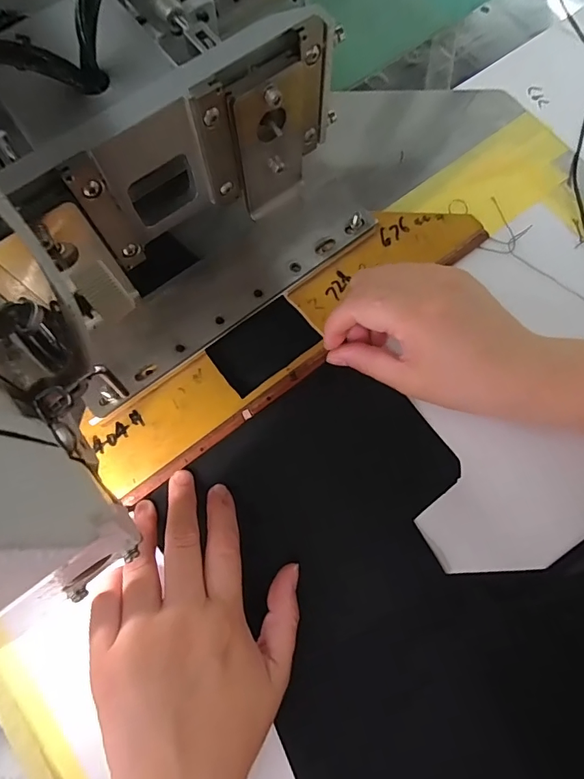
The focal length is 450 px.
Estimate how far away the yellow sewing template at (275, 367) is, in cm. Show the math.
Edges: (100, 472), (474, 217)
Actual span ~ 29.3 cm
Span in the image = sqrt((474 - 100)**2 + (472 - 217)**2) = 453 px
Distance from the camera = focal length * actual span / span in the image = 450 * 29.3 / 453 = 29.1 cm
